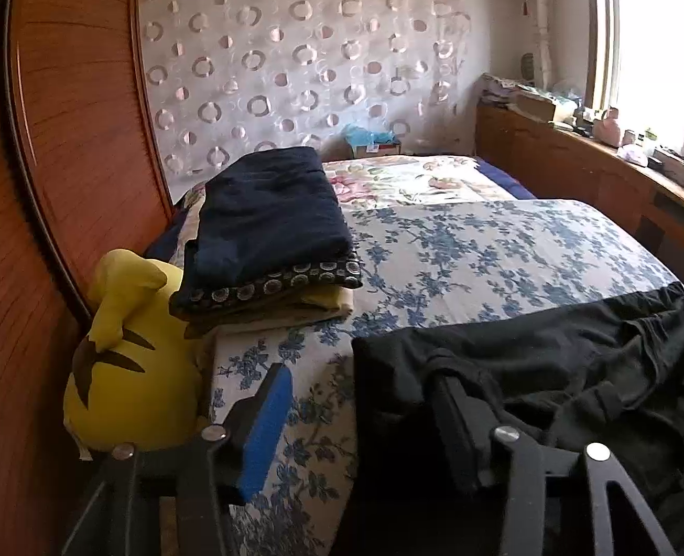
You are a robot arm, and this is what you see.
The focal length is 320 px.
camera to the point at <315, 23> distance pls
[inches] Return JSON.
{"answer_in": 58.3}

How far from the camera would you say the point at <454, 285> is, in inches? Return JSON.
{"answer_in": 12.7}

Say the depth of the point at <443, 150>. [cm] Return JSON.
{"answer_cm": 209.0}

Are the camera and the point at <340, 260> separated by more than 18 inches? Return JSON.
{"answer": false}

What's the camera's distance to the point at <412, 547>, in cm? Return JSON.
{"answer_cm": 13.1}

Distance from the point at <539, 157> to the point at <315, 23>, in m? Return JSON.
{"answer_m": 1.519}

